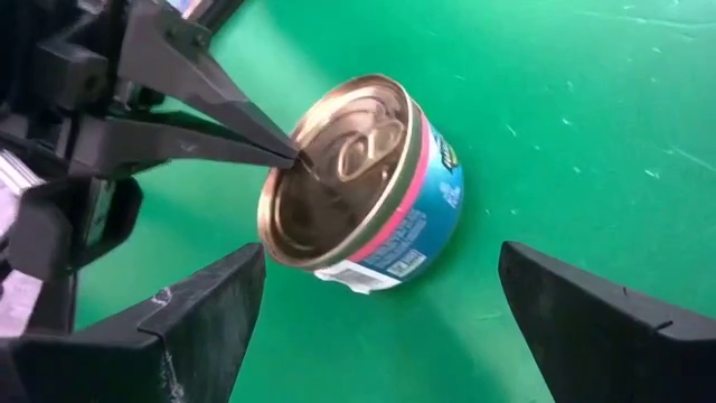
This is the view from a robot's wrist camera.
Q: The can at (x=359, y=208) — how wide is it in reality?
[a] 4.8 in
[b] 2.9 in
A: b
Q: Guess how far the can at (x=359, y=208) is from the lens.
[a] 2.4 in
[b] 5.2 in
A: b
